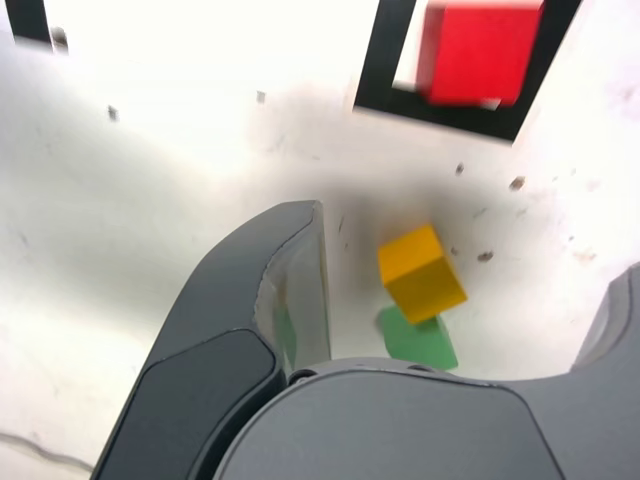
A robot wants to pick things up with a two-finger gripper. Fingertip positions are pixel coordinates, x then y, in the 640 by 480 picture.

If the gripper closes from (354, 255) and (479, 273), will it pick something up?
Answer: Yes

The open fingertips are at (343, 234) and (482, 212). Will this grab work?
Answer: No

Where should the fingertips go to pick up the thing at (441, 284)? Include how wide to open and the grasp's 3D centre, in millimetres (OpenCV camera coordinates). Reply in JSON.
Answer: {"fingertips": [[376, 284], [461, 245]], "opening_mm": 63, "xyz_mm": [68, 17, 265]}

